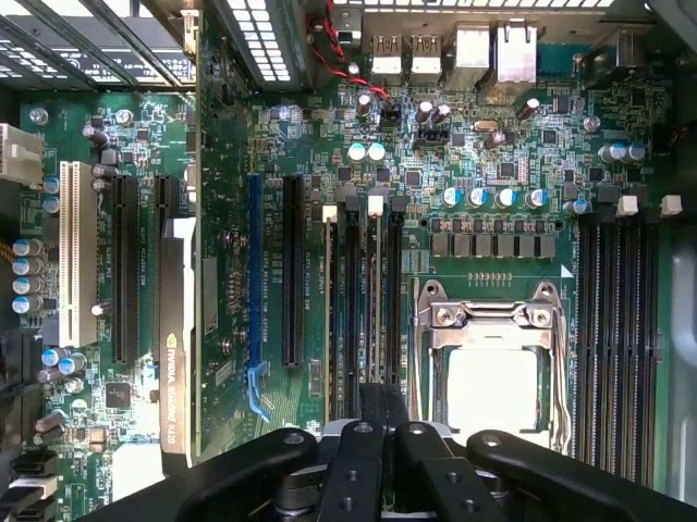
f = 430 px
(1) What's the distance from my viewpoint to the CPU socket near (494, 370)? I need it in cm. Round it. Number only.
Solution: 20
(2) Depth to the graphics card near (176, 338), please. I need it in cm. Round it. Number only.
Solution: 14
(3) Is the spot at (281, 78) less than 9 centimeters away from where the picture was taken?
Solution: nope
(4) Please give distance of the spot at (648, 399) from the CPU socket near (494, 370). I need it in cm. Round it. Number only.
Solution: 8
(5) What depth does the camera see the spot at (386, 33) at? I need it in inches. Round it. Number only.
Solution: 7
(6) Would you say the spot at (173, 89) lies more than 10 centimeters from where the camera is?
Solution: yep
